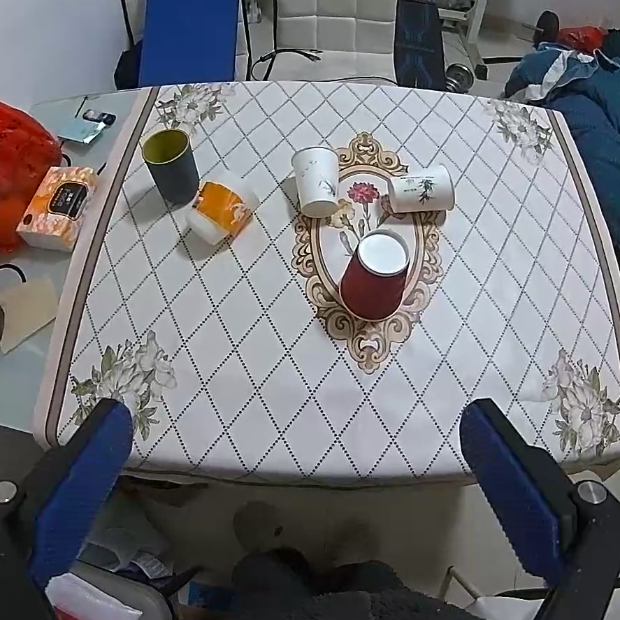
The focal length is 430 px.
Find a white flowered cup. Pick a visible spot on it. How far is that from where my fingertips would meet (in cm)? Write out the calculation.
Where the fingertips would meet: pixel (291, 387), depth ≈ 13.1 cm
White flowered cup: pixel (317, 180), depth ≈ 60.4 cm
Ahead = object depth - fingertip depth = 60.4 - 13.1 = 47.3 cm
Right of the fingertips ≈ 3.6 cm
Down from the fingertips ≈ -17.4 cm
Total distance = √(ahead² + right² + down²) = √(47.3² + 3.6² + (-17.4)²) = 50.5 cm
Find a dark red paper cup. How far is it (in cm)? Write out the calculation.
Location: (375, 277)
Opposite edges: (349, 262), (405, 288)
Size in the image = √((405 - 349)² + (288 - 262)²) = 62 px
True size ≈ 7.6 cm
Depth = focal length · true size / size in the image = 430 · 7.6 / 62 = 52.7 cm
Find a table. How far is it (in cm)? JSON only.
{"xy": [501, 294], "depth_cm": 57.7}
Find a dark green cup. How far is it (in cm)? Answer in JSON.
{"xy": [170, 165], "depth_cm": 57.8}
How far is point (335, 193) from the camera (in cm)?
60.7
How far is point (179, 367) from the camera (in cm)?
54.2
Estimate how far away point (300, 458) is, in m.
0.485
